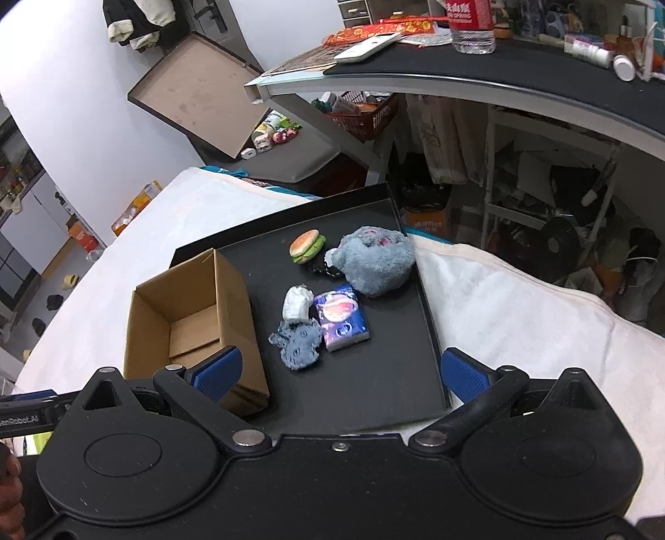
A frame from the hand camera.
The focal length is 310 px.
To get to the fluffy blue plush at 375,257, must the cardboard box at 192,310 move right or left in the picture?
Right
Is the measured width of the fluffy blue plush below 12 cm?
Yes
